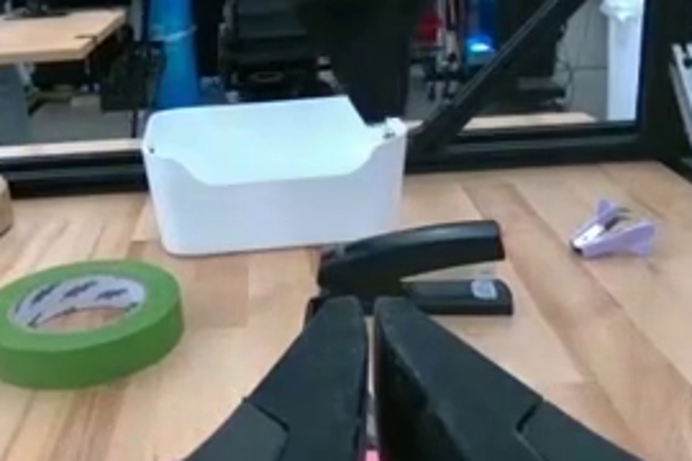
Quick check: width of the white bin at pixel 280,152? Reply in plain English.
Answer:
To fit around the white bin at pixel 280,152, the fingers should spread 18.5 cm.
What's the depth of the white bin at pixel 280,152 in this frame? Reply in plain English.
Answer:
Looking through the camera, the white bin at pixel 280,152 is about 70.3 cm away.
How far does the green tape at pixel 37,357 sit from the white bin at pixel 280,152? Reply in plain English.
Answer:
Going straight from the white bin at pixel 280,152 to the green tape at pixel 37,357 covers 31.0 cm.
